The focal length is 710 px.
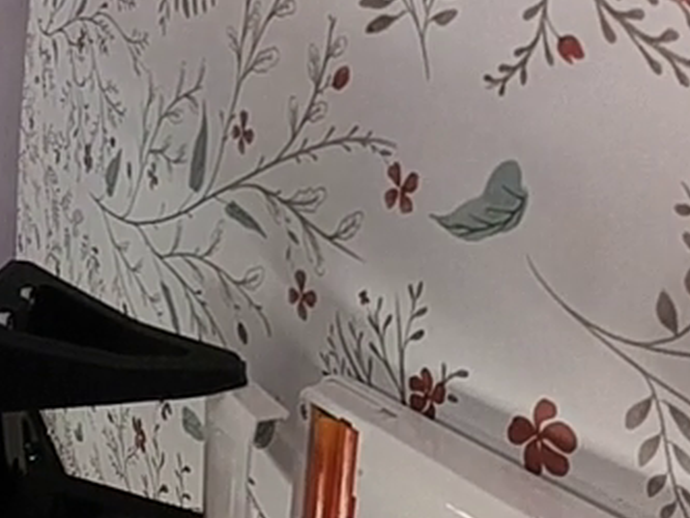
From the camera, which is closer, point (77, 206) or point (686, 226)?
point (686, 226)

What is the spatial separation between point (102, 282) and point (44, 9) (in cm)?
25.5

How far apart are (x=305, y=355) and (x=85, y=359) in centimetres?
7.0

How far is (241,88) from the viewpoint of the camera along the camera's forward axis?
23.5 centimetres

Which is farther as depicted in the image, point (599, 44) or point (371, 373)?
point (371, 373)

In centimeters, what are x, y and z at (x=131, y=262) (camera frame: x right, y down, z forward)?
(-10.4, 0.1, 33.4)

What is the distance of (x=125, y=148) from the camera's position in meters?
0.336

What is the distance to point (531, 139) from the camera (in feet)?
0.452

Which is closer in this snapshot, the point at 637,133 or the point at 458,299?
the point at 637,133

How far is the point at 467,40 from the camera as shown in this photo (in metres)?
0.150

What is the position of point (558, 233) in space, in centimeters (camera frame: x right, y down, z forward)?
(4.2, -0.5, 13.4)

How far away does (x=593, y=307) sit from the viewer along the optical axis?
128 millimetres

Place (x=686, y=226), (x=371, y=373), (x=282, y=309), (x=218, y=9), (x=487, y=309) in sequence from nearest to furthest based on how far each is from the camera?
(x=686, y=226), (x=487, y=309), (x=371, y=373), (x=282, y=309), (x=218, y=9)

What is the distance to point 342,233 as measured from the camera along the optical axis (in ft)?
0.631

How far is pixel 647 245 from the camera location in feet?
0.386

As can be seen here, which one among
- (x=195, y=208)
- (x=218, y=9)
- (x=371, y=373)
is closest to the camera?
(x=371, y=373)

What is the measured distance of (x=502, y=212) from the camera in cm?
14.5

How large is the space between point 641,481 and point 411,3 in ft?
0.385

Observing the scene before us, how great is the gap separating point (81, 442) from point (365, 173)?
1.166 ft

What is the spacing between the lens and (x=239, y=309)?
243 millimetres

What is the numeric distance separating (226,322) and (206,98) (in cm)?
8.4

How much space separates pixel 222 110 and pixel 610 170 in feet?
0.519

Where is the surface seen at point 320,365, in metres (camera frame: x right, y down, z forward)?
(-0.007, 0.031, 0.204)
